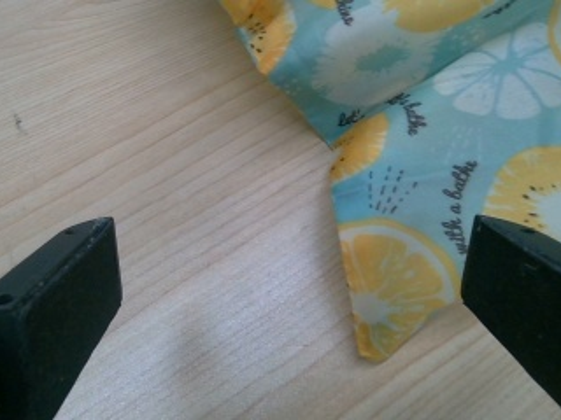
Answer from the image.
**Question:** How far is the spot at pixel column 69, row 315 from me, looking through this camera?
**Answer:** 0.069 meters

**Question:** How far is the spot at pixel column 332, row 345 from me, looking through this camera?
**Answer:** 0.130 meters

**Question:** How far is the spot at pixel column 55, row 270 from me, looking through this camera?
**Answer:** 0.066 meters

**Question:** How far is the spot at pixel column 6, row 181 from me, looking through this camera?
**Answer:** 0.159 meters

**Question:** How far is the spot at pixel column 34, row 399 from me, looking through this camera?
**Answer:** 0.059 meters

